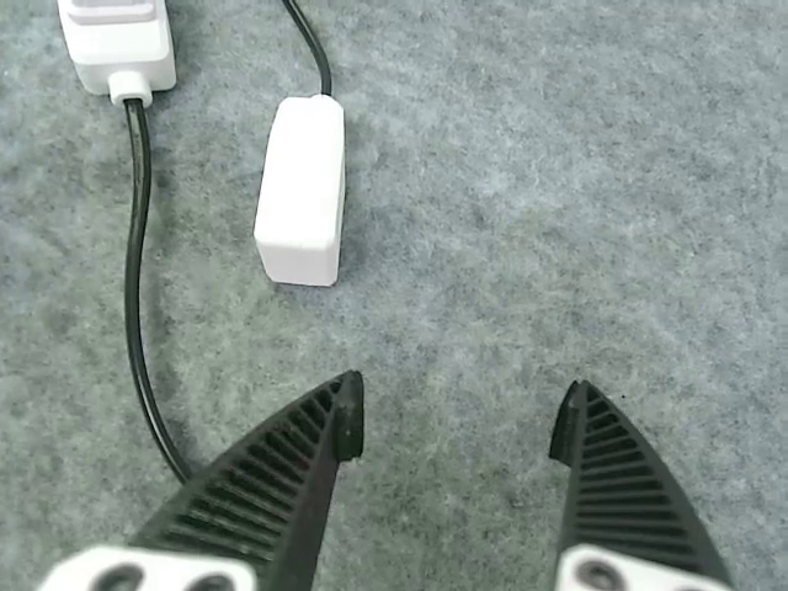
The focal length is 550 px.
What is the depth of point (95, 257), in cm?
16.3
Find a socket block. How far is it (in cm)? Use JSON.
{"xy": [302, 190], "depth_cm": 15.3}
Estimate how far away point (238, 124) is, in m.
0.19
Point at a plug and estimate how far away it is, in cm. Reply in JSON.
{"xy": [117, 42], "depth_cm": 16.9}
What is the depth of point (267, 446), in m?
0.10
